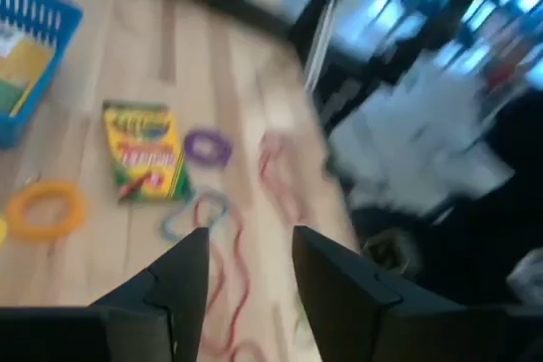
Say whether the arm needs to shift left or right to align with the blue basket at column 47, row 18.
Left
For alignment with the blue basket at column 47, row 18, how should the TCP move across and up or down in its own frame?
Left 7.0 inches, then up 3.9 inches
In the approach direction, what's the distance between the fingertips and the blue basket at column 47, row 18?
9.5 inches
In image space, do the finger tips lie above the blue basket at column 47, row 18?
No
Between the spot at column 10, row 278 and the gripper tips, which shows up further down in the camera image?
The spot at column 10, row 278
